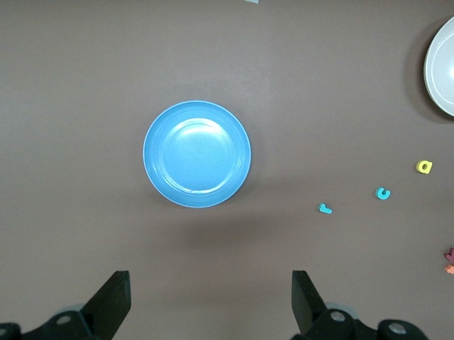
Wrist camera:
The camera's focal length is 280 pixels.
the blue plate measured width	7.7 in
range to the blue plate	20.4 in
